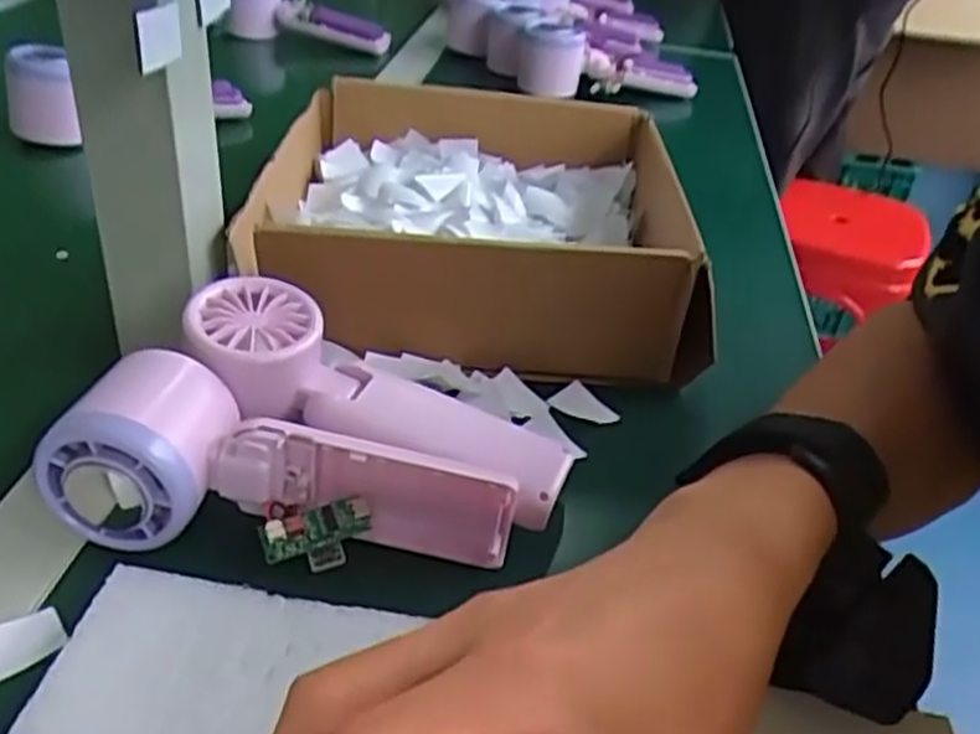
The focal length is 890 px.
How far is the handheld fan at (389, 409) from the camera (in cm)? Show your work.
Opposite edges: (186, 303), (547, 522)
Actual size: about 17.2 cm
Apparent size = sqrt((547 - 186)^2 + (522 - 303)^2) = 422 px
Distance from the camera = focal length * actual size / apparent size = 890 * 17.2 / 422 = 36.3 cm
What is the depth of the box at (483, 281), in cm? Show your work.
Opposite edges: (225, 232), (714, 288)
Actual size: about 27.4 cm
Apparent size = sqrt((714 - 225)^2 + (288 - 232)^2) = 492 px
Distance from the camera = focal length * actual size / apparent size = 890 * 27.4 / 492 = 49.6 cm
